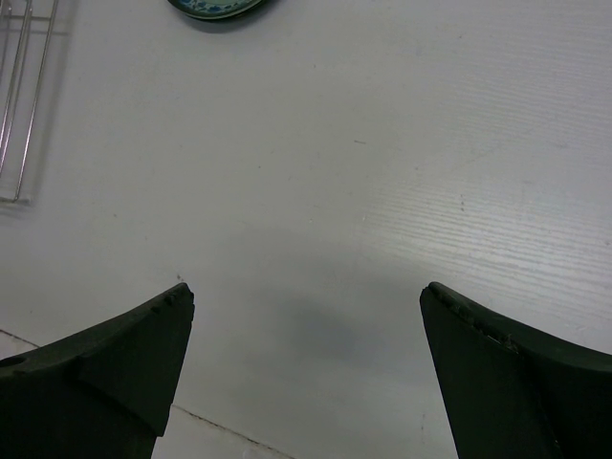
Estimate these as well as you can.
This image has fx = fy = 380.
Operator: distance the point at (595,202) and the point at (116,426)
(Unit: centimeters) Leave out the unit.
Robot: 31.2
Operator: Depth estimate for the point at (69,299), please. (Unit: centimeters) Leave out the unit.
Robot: 38.7
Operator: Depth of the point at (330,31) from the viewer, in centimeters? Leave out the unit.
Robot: 32.2
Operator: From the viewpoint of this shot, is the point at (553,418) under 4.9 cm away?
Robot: no
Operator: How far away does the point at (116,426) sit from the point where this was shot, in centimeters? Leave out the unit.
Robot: 9.0
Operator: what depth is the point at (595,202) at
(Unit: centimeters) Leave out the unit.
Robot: 26.1
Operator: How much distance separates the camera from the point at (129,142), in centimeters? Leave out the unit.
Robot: 37.5
